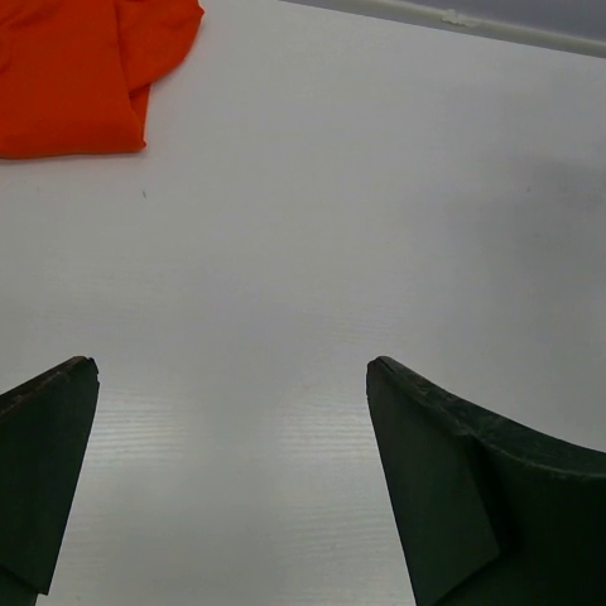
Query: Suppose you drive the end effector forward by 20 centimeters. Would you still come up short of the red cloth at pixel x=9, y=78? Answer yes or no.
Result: yes
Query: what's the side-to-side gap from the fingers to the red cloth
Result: left 18.1 centimeters
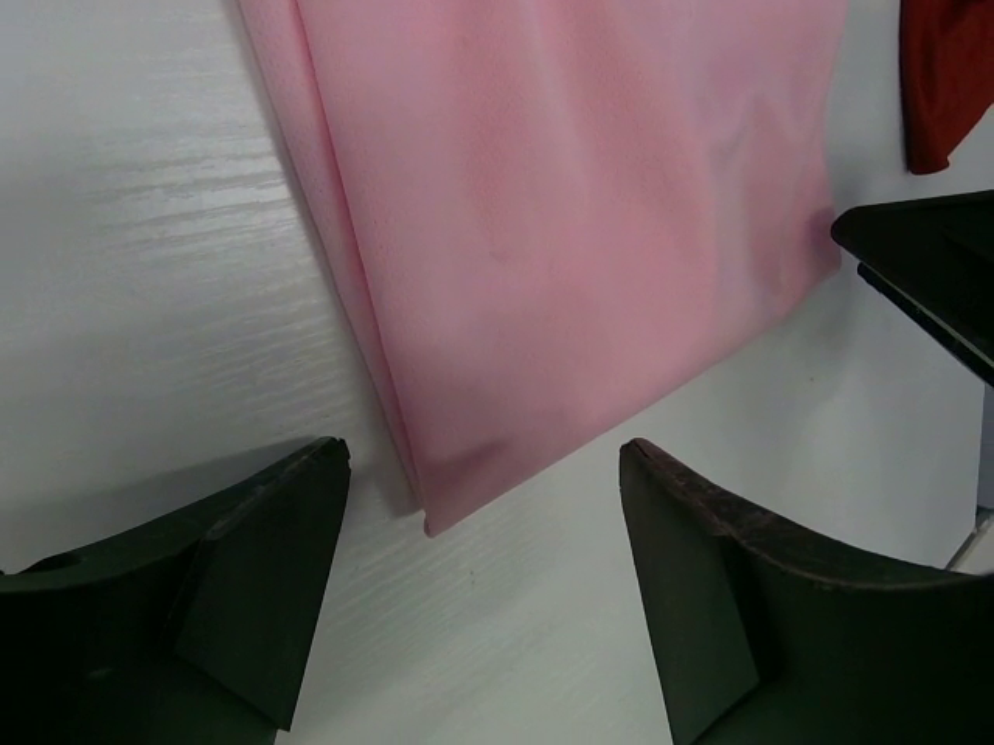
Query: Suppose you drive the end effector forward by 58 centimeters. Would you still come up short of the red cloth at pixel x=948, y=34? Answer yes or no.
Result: no
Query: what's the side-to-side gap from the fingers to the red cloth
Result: right 24.6 centimeters
